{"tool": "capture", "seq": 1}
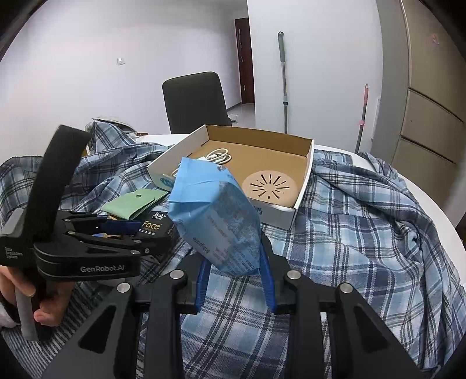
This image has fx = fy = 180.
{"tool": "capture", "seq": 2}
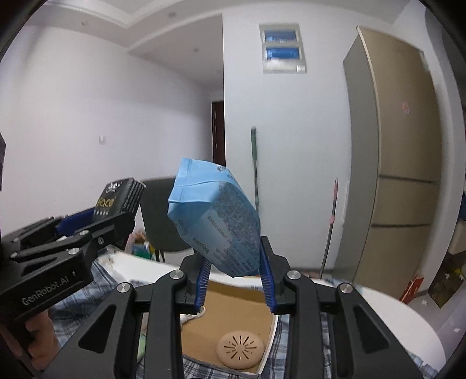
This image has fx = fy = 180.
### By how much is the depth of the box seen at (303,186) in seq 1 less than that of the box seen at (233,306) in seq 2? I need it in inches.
5.1 inches.

